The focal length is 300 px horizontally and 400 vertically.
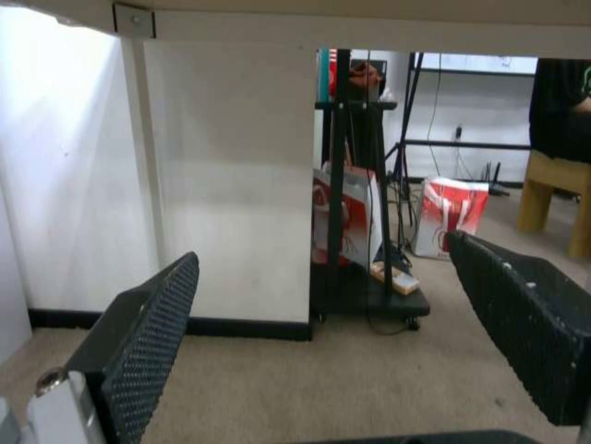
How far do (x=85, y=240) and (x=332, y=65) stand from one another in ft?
2.929

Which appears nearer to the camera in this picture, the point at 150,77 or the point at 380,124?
the point at 150,77

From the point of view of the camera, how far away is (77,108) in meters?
0.809

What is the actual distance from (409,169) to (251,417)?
2610 millimetres

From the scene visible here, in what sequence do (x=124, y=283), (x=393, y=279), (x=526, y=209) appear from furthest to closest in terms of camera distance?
(x=526, y=209) > (x=393, y=279) > (x=124, y=283)

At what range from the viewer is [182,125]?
2.677 feet

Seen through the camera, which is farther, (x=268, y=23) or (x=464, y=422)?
(x=464, y=422)

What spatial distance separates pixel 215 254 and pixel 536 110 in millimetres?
1905

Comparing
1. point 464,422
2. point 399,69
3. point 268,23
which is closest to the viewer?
point 268,23

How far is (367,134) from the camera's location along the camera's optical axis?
1.172 meters

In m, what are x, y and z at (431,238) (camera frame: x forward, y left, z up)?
(1.534, -0.676, -0.044)

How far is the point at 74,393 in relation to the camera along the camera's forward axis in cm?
5.8

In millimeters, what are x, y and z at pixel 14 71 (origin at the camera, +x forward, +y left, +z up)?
(791, 761, 311)

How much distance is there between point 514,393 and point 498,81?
2631mm

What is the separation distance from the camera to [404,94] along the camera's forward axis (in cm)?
266.9

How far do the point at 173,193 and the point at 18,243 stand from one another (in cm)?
51.4

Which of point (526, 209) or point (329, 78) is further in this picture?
point (526, 209)

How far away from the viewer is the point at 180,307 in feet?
0.317

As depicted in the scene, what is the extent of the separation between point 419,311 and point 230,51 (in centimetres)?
84.4

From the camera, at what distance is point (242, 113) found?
31.89 inches

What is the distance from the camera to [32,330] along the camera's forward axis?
0.964 meters

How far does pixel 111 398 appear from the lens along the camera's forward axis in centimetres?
6.3

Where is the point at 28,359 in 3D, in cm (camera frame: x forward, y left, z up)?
(86.8, 79.4, -29.1)
